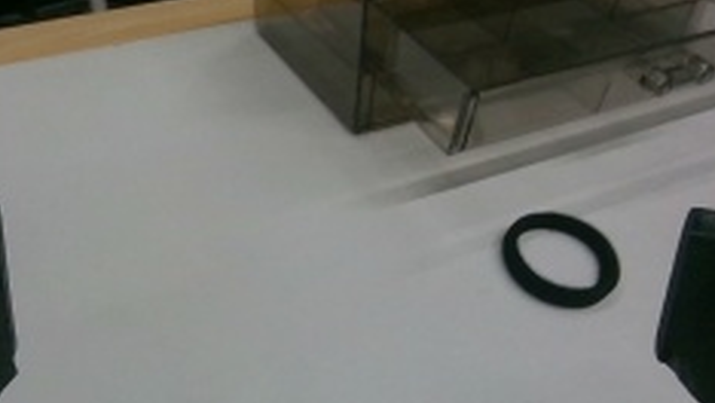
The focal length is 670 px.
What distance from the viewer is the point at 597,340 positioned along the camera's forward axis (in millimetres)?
255

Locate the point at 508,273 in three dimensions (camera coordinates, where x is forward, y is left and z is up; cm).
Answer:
(27.7, -6.0, -2.9)

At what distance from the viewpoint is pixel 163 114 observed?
1.138 feet

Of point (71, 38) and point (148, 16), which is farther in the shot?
point (148, 16)

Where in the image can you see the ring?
[560, 257]

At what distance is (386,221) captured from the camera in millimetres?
296

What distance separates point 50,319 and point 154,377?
5.0 cm

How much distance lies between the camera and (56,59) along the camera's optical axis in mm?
382

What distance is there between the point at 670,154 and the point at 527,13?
100mm

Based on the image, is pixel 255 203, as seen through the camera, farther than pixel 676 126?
No

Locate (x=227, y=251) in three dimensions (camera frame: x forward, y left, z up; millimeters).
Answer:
(274, 55, -21)

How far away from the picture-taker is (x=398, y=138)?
34.4 centimetres

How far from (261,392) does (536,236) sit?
0.139 meters

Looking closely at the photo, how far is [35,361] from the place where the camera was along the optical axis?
0.734 feet

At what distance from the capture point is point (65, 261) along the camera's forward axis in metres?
0.262

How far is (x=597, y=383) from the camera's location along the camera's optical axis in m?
0.241

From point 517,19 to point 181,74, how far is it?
0.186 m

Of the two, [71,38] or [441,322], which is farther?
[71,38]
